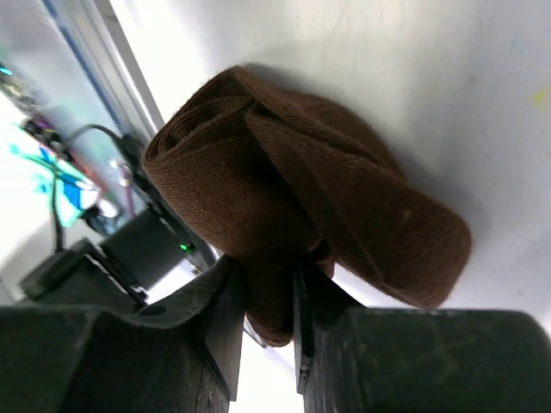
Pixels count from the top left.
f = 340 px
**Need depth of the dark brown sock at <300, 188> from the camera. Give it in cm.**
10.0 centimetres or so.

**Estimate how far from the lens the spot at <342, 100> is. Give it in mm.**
It's about 92 millimetres away.

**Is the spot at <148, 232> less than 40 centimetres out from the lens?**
yes

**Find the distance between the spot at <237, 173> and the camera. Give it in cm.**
The spot at <237, 173> sits about 10.5 centimetres away.

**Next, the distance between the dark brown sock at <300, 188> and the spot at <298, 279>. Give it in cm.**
Approximately 2.6 centimetres.

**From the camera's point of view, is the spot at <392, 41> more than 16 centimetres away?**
no

